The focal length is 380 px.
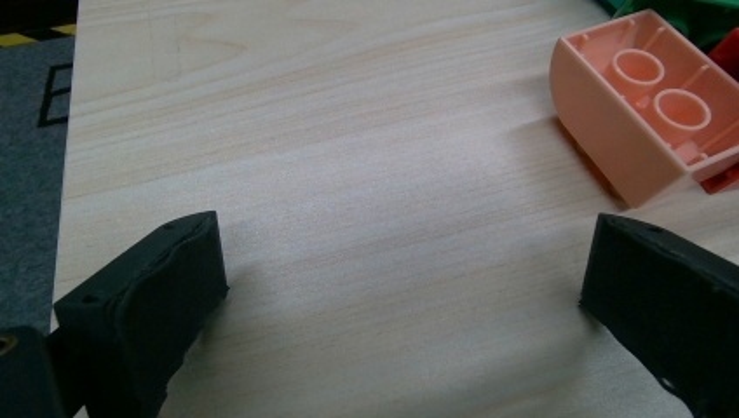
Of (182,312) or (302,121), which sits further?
(302,121)

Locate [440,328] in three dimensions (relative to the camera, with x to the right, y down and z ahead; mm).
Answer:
(17, 29, 93)

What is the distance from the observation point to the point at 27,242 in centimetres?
74.4

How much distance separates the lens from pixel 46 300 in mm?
690

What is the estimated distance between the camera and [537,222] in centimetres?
10.6

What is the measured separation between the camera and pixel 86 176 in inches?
4.47

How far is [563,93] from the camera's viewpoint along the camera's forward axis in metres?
0.110

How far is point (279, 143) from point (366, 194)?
33mm

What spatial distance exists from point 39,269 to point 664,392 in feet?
3.103

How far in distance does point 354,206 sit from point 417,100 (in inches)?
1.75

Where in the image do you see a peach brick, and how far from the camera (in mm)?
(642,105), 99 mm

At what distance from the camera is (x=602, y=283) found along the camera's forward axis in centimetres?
7.9

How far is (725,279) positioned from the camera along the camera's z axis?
58 millimetres

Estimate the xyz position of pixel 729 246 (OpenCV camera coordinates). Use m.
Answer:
(0.097, 0.010, 0.102)

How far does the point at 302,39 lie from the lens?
0.139 metres

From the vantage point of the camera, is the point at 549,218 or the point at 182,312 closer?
the point at 182,312

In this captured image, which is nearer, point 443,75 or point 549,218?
point 549,218

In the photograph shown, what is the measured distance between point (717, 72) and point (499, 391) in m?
0.097
